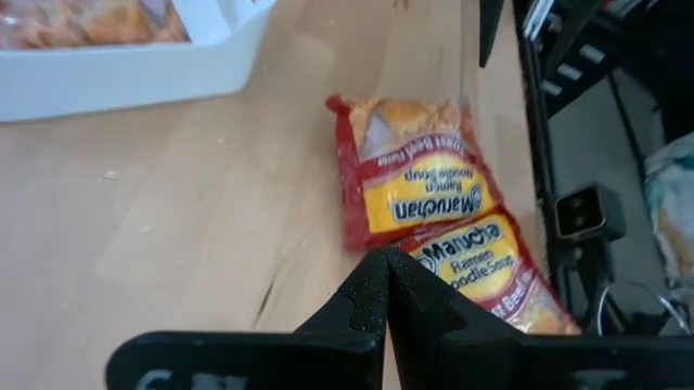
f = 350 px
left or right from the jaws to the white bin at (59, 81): left
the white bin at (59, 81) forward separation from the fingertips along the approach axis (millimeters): 117
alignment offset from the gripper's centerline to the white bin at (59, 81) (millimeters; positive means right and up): (-181, 50)
